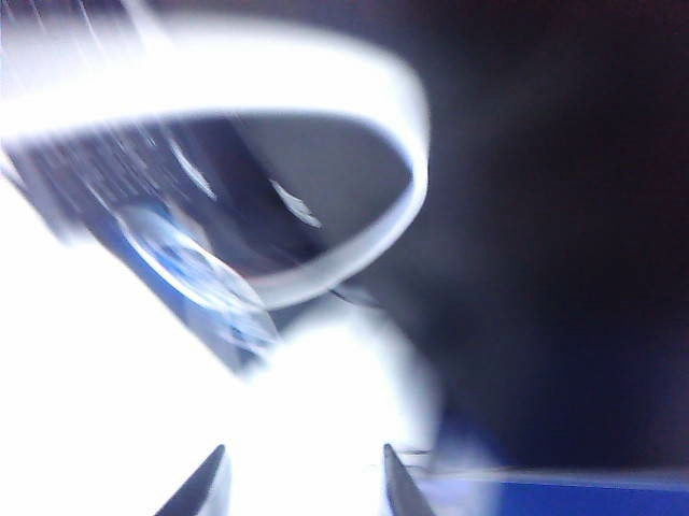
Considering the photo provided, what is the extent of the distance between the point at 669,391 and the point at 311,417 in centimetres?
31.4

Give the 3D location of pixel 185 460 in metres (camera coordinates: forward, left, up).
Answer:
(0.407, 0.136, -0.169)

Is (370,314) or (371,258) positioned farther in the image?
(370,314)

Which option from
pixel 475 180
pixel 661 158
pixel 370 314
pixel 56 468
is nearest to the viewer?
pixel 661 158

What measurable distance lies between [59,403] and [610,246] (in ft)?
1.274

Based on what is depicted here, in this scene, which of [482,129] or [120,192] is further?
[120,192]

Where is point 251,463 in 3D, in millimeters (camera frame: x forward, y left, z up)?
(428, 86, -181)

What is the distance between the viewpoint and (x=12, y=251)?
1.213 ft

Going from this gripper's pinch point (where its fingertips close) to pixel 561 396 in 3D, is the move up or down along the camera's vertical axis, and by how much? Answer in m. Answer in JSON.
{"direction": "down", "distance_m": 0.069}

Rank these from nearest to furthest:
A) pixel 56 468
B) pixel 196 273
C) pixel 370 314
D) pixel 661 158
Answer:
pixel 661 158
pixel 56 468
pixel 196 273
pixel 370 314

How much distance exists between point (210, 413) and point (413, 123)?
307 millimetres

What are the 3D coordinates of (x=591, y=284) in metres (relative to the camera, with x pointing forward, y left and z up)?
(0.301, -0.147, -0.017)

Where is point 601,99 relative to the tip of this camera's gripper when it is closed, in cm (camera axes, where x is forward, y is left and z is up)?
(13.8, -12.8, 11.2)

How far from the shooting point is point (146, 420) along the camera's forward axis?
1.305 ft

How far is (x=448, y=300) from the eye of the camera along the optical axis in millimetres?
369

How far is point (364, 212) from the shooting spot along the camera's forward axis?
0.355 meters

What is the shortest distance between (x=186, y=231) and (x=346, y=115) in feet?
0.677

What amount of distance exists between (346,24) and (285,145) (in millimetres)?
103

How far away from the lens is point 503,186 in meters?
0.287

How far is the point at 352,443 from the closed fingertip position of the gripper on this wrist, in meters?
0.458

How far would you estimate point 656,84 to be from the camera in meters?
0.218

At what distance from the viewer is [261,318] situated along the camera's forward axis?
490 millimetres

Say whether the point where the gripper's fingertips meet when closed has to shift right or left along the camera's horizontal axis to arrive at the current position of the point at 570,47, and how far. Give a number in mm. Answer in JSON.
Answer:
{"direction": "right", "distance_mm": 110}

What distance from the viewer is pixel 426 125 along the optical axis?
11.28 inches

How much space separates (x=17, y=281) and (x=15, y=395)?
0.083m

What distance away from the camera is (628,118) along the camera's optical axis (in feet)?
0.764

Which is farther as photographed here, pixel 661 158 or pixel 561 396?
pixel 561 396
